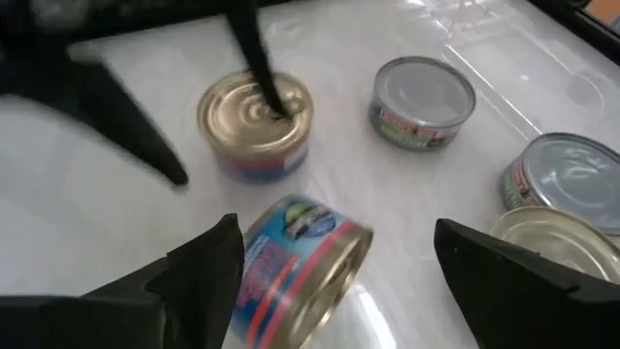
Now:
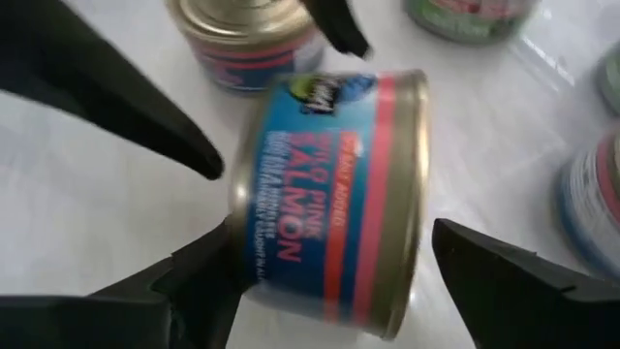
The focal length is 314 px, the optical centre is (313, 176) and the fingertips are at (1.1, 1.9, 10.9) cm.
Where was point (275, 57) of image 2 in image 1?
[271, 162]
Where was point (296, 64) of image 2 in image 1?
[285, 166]
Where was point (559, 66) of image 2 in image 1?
[475, 171]
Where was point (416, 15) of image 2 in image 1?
[377, 128]
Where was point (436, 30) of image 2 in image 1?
[390, 139]
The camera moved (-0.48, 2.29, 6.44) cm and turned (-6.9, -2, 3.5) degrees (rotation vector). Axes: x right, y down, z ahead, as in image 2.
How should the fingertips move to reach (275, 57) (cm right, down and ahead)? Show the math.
Match in image 1: (271, 162)
Lens distortion: small
Without the rotation = (271, 162) rotated by (6.9, 2, -3.5) degrees = (280, 126)
Shift in y = 126 - 57 = 69 px
Pixels from centre = 126 - 176 = -50 px
Depth = (focal length * move down - pixels from centre * move ahead) / shift = (314 * 2.29 - (-50) * 6.44) / 69 = (719.06 - (-322)) / 69 = 1041.06 / 69 = 15.1 cm
Right of the camera = (x - centre x) * depth / focal length = (275 - 313) * 15.1 / 314 = -1.8 cm
Down from the camera = (y - centre y) * depth / focal length = (57 - 176) * 15.1 / 314 = -5.7 cm
Offset = (right, down, depth) - fingertips = (-1.8, -5.7, 15.1) - (1.1, 1.9, 10.9) = (-2.9, -7.6, 4.2) cm
Between the fingers? no
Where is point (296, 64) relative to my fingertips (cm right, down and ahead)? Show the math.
Match in image 1: (285, 166)
Lens distortion: small
Without the rotation = (285, 166) rotated by (6.9, 2, -3.5) degrees = (294, 129)
Shift in y = 129 - 64 = 65 px
Pixels from centre = 129 - 176 = -47 px
Depth = (focal length * move down - pixels from centre * move ahead) / shift = (314 * 2.29 - (-47) * 6.44) / 65 = (719.06 - (-302.68)) / 65 = 1021.74 / 65 = 15.7 cm
Right of the camera = (x - centre x) * depth / focal length = (296 - 313) * 15.7 / 314 = -0.8 cm
Down from the camera = (y - centre y) * depth / focal length = (64 - 176) * 15.7 / 314 = -5.6 cm
Offset = (right, down, depth) - fingertips = (-0.8, -5.6, 15.7) - (1.1, 1.9, 10.9) = (-1.9, -7.5, 4.8) cm
Between the fingers? no
